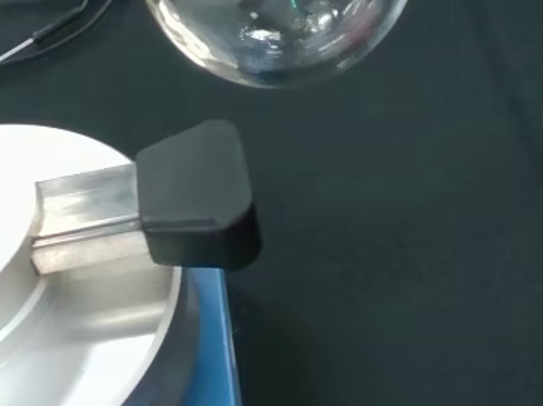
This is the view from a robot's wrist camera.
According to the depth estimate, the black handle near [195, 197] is 23.6 centimetres from the camera.
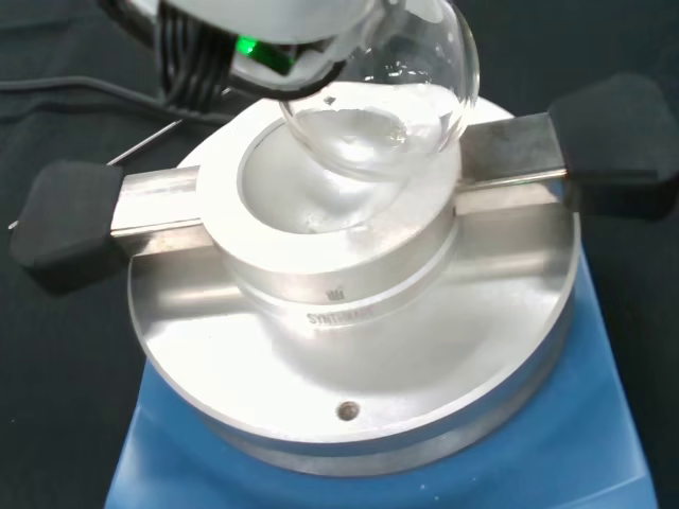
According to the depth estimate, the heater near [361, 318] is 18.8 centimetres from the camera.
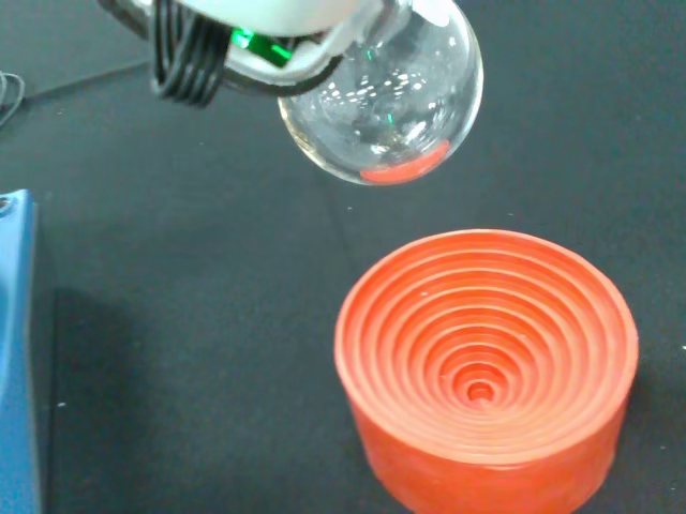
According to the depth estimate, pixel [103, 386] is 29.8 centimetres from the camera.
